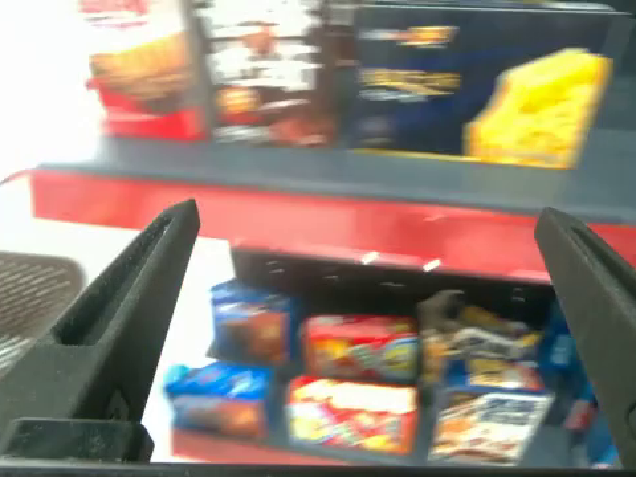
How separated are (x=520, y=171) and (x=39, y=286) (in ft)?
1.214

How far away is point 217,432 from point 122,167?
420 millimetres

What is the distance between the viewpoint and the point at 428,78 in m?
0.288

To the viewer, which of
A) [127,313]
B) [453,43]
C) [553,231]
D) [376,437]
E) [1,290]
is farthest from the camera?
[376,437]

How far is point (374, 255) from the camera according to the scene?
27.8cm

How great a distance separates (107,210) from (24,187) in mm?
72

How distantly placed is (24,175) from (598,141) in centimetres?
44.0

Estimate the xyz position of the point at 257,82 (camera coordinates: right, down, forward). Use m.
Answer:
(-0.043, -0.110, 0.311)

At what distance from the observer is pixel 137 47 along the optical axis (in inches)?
12.45

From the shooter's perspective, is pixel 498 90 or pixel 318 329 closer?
pixel 498 90

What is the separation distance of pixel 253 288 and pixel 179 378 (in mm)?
152

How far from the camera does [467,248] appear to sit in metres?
0.259

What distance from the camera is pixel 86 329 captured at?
0.084 meters

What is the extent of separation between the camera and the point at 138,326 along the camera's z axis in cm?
8.9

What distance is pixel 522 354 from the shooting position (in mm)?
474

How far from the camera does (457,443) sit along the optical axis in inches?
19.05

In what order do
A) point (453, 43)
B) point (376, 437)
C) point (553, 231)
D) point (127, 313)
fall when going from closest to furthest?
point (127, 313) < point (553, 231) < point (453, 43) < point (376, 437)

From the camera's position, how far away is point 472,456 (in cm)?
49.4

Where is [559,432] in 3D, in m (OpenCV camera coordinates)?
(0.297, 0.238, 0.518)

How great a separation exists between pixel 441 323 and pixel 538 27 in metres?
0.354

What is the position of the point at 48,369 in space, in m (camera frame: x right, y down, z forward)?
(-0.045, 0.022, 0.073)

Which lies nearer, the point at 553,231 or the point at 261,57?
the point at 553,231

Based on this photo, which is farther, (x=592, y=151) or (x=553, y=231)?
(x=592, y=151)
